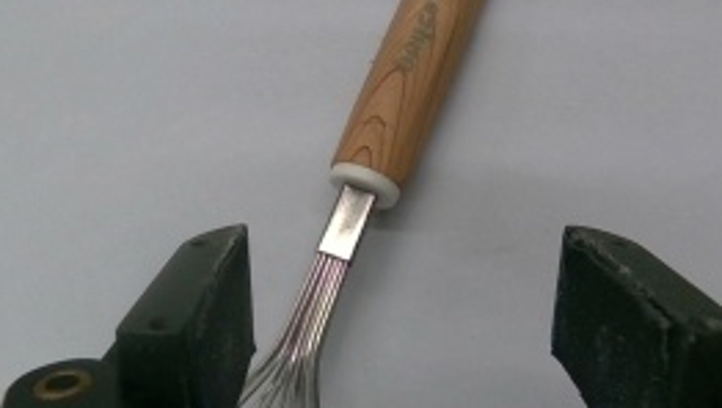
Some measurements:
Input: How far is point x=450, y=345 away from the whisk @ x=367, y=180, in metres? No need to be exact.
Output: 0.05 m.
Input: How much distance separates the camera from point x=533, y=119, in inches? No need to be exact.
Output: 7 in.
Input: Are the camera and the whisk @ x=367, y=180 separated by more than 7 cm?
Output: Yes.
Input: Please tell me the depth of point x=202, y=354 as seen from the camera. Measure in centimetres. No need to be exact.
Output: 8 cm.
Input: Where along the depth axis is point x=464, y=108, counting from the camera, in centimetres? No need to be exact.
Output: 18 cm.
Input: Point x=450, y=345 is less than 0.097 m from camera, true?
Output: No.
